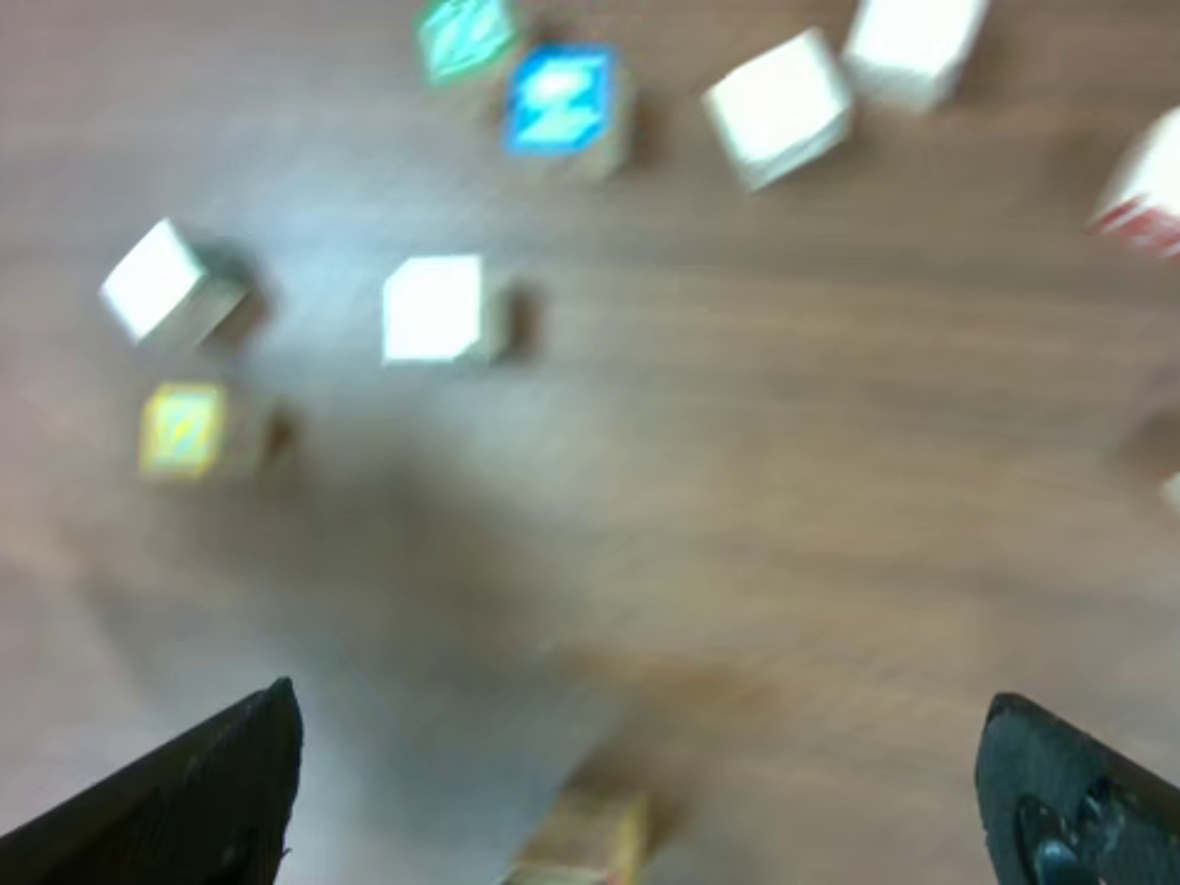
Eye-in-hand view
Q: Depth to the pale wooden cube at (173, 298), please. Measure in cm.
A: Approximately 30.2 cm.
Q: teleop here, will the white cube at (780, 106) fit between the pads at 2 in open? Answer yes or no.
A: Yes.
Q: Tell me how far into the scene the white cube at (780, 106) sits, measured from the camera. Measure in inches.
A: Approximately 10.1 in.
